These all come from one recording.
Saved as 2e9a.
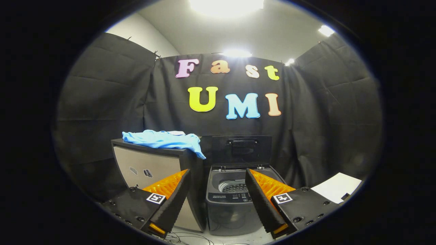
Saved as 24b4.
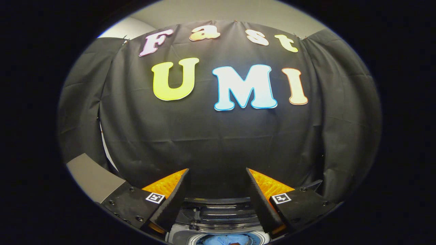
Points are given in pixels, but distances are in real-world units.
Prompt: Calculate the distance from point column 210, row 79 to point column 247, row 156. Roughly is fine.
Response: ~22 inches

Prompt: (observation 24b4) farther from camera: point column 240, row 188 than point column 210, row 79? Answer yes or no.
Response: Yes

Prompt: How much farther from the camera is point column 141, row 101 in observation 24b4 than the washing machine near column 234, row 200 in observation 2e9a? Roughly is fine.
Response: 8 inches

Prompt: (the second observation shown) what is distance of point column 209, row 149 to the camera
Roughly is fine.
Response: ~25 inches

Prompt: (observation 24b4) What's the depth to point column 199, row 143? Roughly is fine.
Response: ~25 inches

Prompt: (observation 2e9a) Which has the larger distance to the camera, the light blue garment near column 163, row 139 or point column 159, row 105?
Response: Point column 159, row 105

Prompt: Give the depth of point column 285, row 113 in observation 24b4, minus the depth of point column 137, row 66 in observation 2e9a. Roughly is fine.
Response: -7 inches

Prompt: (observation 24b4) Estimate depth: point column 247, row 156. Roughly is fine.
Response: ~25 inches

